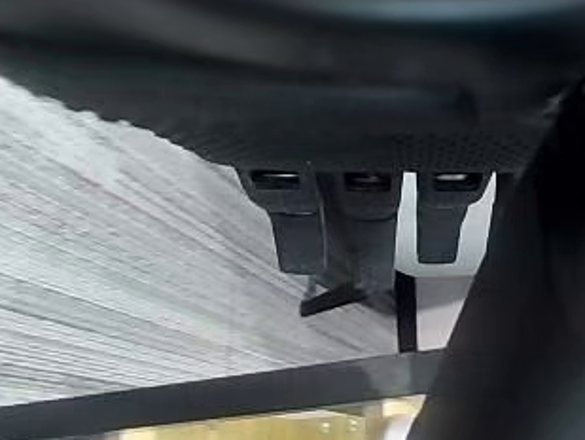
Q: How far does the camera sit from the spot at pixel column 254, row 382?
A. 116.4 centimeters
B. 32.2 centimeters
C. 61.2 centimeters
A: B.
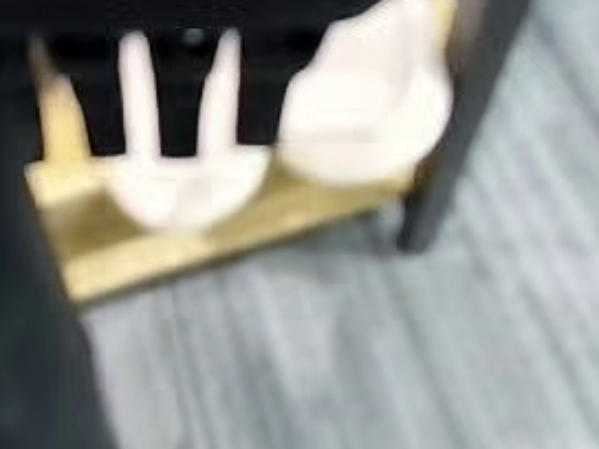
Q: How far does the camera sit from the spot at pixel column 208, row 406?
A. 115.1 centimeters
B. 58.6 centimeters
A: B.
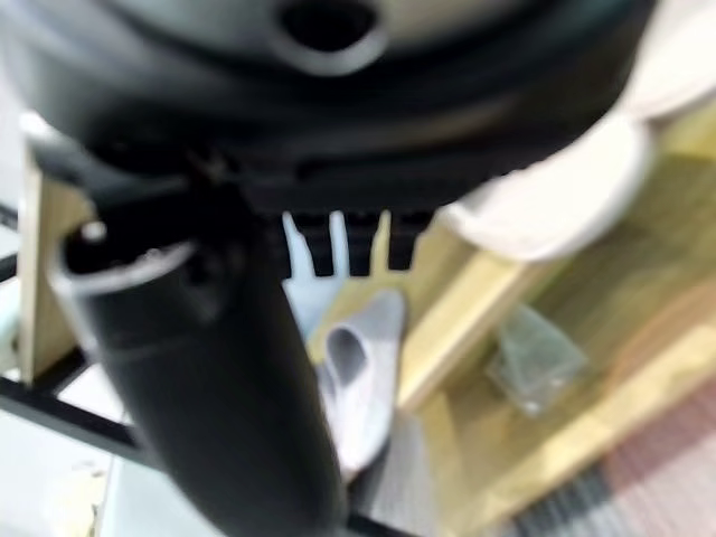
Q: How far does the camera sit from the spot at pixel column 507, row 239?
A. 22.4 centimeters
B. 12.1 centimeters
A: A.
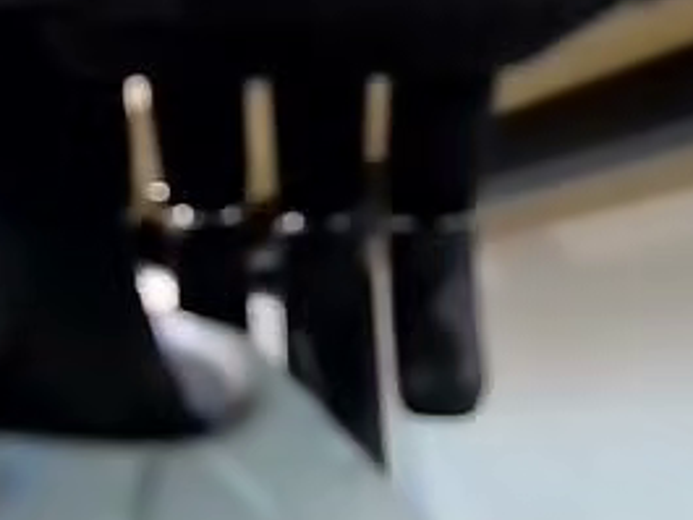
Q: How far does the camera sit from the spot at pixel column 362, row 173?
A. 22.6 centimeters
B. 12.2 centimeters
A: B.
